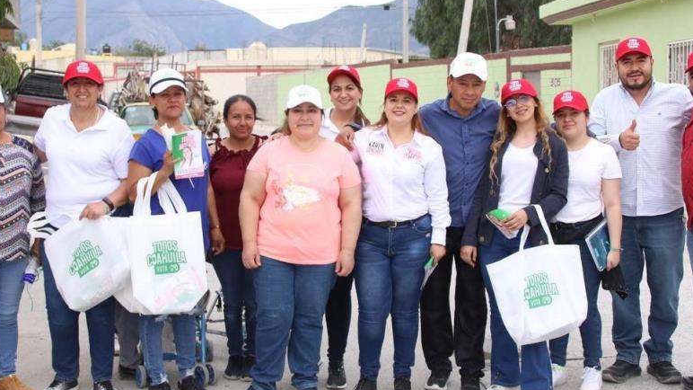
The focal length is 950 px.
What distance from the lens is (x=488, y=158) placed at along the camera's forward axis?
5229 millimetres

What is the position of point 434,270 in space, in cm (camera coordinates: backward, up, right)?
(-541, -43, 50)

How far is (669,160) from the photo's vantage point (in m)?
5.44

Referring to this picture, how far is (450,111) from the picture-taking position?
5.33 m

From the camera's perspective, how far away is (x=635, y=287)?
18.4 feet

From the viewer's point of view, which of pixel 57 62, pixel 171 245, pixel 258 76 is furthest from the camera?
pixel 57 62

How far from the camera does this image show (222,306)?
641 cm

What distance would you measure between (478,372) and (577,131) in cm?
147

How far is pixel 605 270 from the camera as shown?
17.1 ft

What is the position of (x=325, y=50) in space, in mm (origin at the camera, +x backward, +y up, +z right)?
(-79423, 12012, -1756)

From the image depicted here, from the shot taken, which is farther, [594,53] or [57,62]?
[57,62]

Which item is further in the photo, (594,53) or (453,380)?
(594,53)

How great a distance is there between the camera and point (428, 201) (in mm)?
5181

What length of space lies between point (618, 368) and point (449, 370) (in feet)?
3.35

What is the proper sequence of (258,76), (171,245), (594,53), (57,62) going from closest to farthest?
(171,245), (594,53), (258,76), (57,62)

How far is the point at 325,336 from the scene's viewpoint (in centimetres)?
682

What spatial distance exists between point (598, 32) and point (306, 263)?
13.9 meters

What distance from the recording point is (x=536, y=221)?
4960 mm

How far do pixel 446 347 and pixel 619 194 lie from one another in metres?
1.32

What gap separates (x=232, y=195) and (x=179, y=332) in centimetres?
85

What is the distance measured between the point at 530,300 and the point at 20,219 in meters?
2.74

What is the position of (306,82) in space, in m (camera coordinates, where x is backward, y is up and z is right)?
(-41.78, 4.94, -1.75)

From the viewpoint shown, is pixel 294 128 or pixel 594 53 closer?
pixel 294 128
